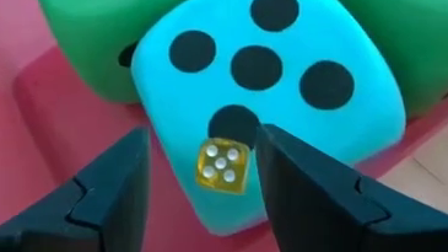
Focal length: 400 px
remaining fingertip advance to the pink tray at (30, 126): 120 mm
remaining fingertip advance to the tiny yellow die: 10 mm
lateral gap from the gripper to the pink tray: 97 mm left
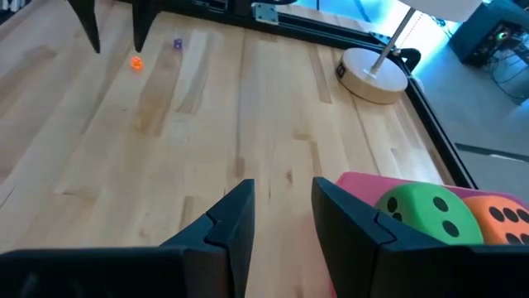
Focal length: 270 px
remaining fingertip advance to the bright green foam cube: 136 mm
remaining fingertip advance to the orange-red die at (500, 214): 146 mm
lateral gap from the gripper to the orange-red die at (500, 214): 242 mm right
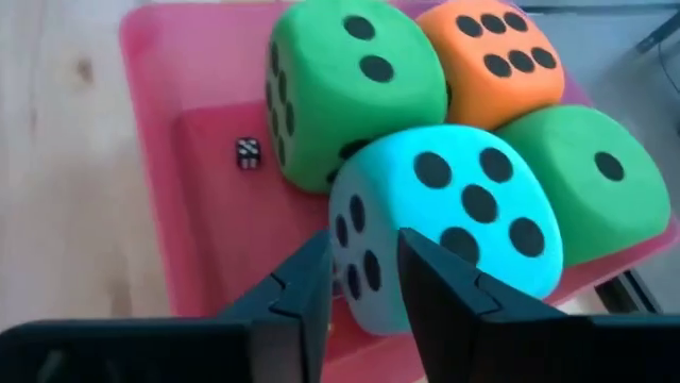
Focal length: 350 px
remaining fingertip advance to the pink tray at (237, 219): 79 mm
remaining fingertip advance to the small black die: 98 mm
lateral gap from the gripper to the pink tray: 67 mm left
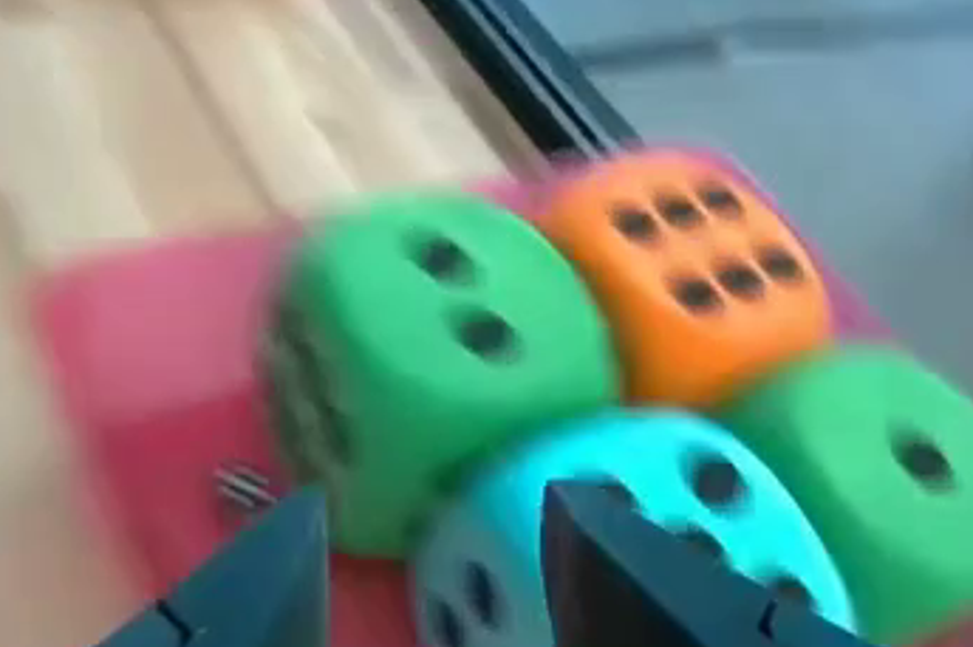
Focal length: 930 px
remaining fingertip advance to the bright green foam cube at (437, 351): 122 mm
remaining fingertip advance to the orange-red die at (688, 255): 173 mm
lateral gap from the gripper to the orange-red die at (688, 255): 85 mm right
